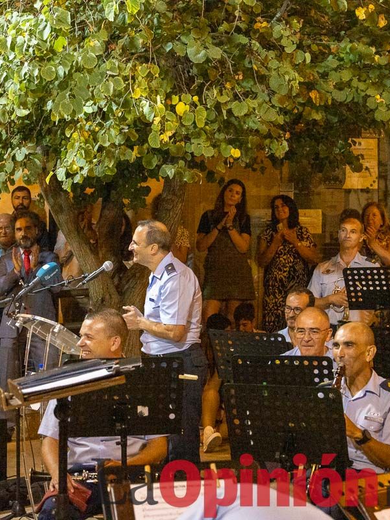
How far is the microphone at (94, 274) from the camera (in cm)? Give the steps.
Opposite edges: (78, 283), (113, 265)
Actual size across the line of sight: about 24.3 cm
Size in pixels = sqrt((113 - 78)^2 + (283 - 265)^2) = 39 px
Focal length: about 1000 px
Distance = focal length * actual size / size in pixels = 1000 * 24.3 / 39 = 623.1 cm
